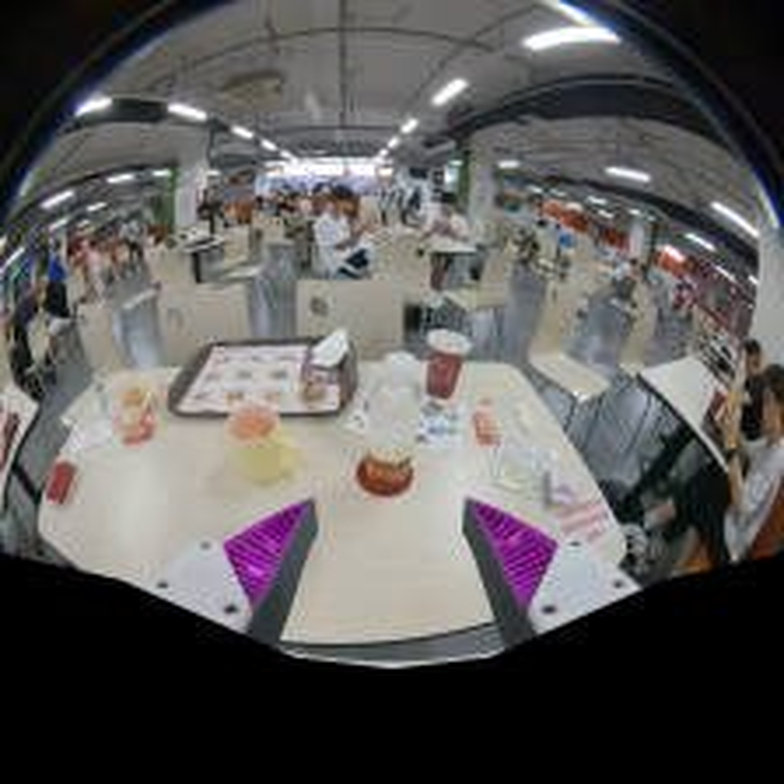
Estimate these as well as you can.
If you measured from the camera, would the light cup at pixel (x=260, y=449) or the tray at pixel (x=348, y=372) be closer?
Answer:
light cup
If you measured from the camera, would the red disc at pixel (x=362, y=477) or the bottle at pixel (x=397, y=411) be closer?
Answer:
bottle
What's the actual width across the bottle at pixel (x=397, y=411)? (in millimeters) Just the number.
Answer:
56
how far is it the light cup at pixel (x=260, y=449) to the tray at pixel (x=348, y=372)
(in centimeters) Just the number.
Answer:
29.5
